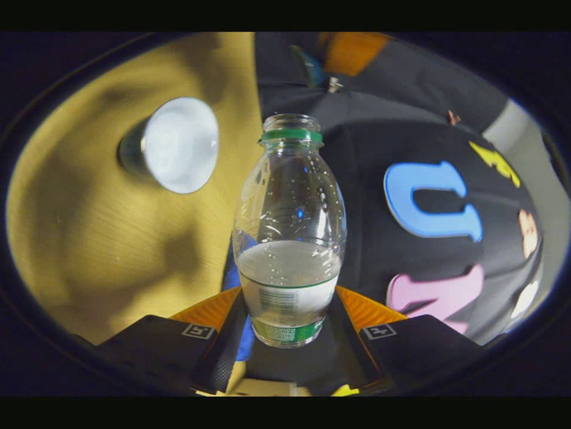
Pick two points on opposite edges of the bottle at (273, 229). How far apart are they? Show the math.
Real span ≈ 6.0 cm
Edges: (234, 225), (345, 237)
Span in pixels = √((345 − 234)² + (237 − 225)²) = 112 px
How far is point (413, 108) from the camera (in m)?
0.568
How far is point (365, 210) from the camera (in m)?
0.623
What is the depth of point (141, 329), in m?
0.065
